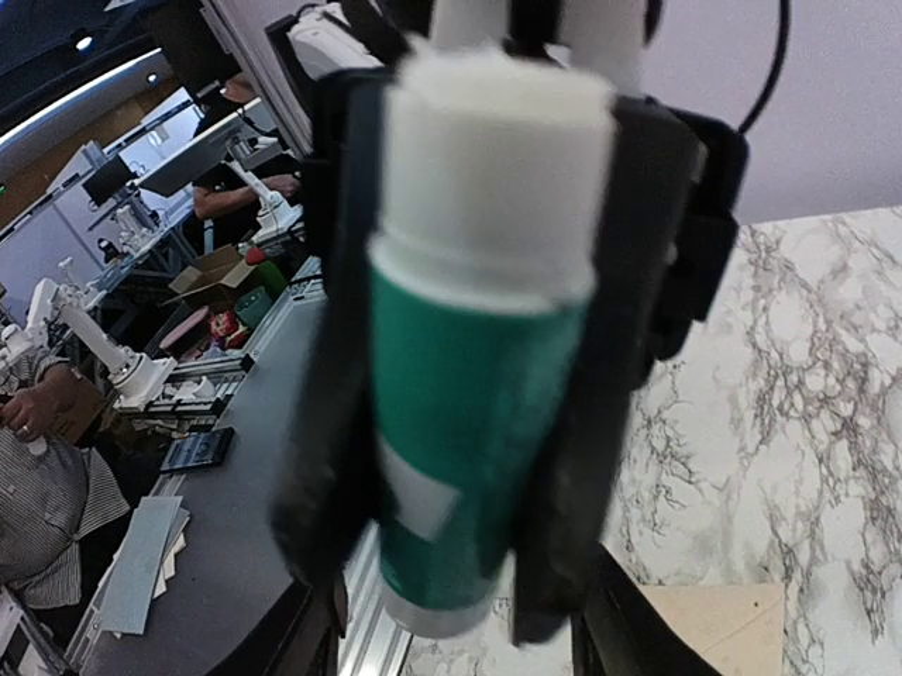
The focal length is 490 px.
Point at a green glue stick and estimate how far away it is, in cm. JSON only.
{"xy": [499, 144], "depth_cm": 3.0}
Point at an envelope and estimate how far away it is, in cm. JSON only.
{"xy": [730, 626], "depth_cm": 27.1}
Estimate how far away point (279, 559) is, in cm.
50.5
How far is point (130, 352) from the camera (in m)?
0.921
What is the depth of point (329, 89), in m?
0.096
